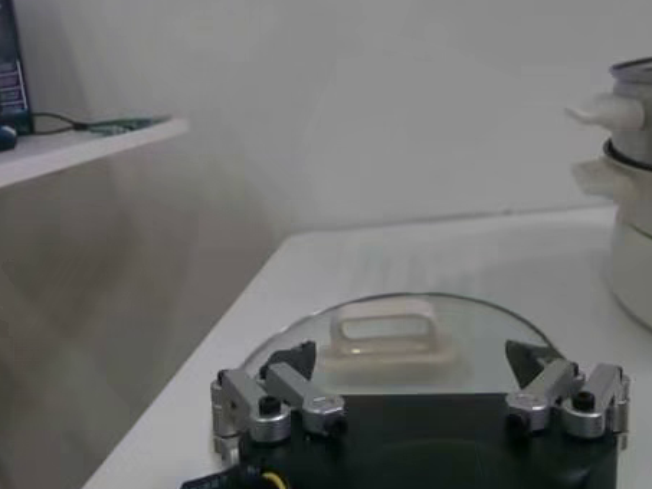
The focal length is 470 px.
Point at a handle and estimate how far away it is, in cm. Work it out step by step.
Pixel: (615, 112)
Edges: (566, 112), (644, 112)
Apparent size = 644 - 566 = 78 px
Physical size ≈ 6.2 cm
Distance from the camera = focal length · physical size / apparent size = 470 · 6.2 / 78 = 37.4 cm
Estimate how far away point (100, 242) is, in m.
0.84
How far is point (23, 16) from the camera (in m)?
0.72
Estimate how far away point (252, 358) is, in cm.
45.4
